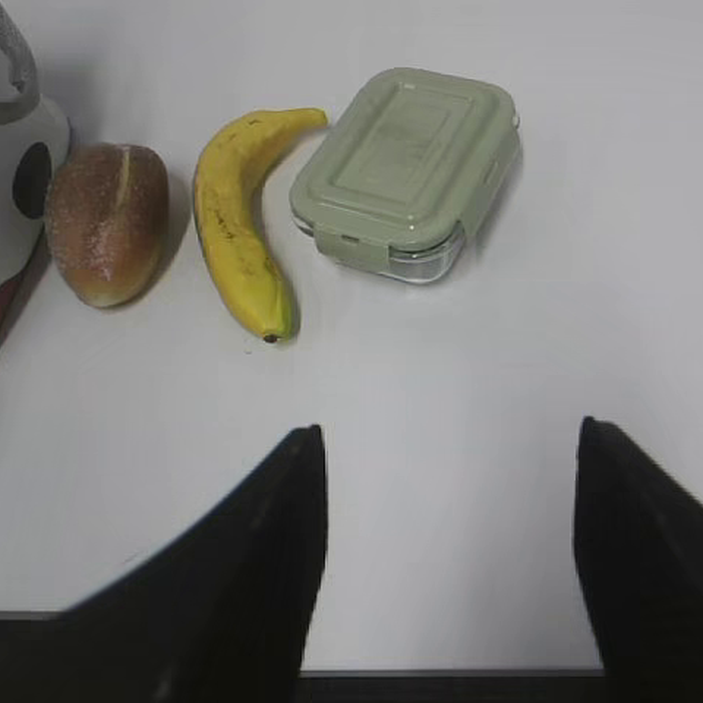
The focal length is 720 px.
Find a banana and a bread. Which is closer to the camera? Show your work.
Banana: at (236, 161), depth ≈ 45.6 cm
Bread: at (109, 194), depth ≈ 41.2 cm
Comparison: 41.2 < 45.6
Closer: bread
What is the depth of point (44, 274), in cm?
45.7
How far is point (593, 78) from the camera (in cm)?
53.2
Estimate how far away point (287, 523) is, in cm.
9.5
